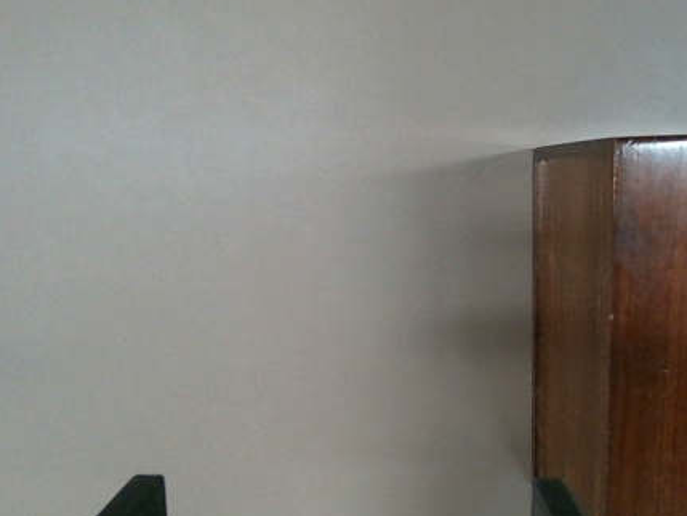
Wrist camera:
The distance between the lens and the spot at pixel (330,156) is 59.6 centimeters.
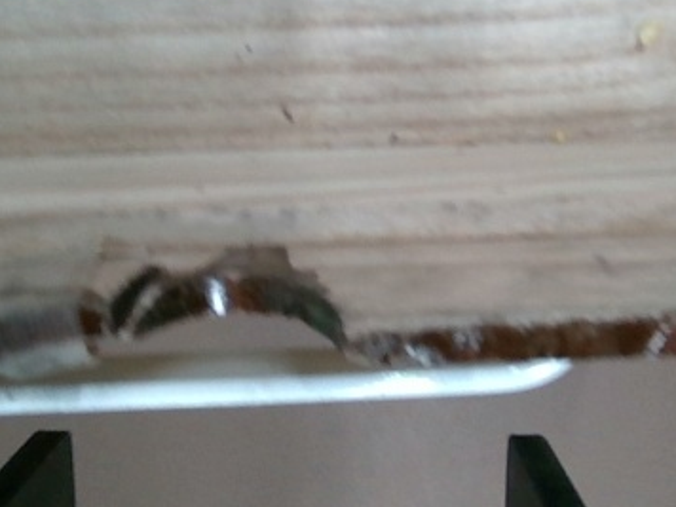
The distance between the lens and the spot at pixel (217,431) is 34.2 centimeters.
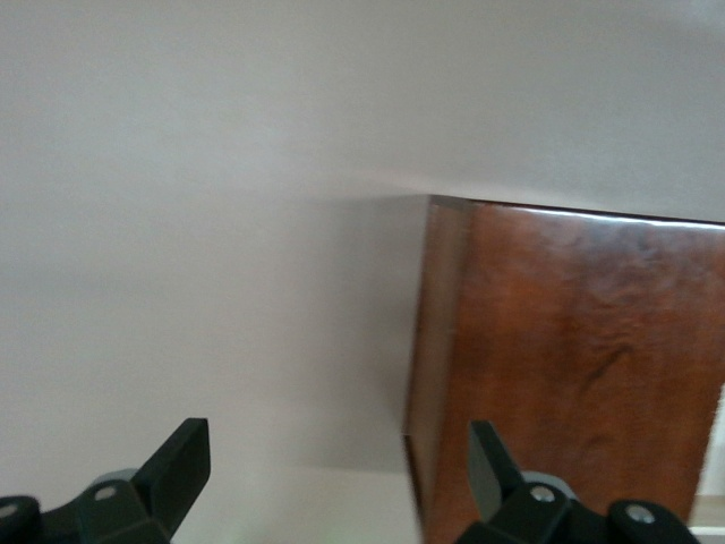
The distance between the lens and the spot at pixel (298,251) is 58.1 centimeters.
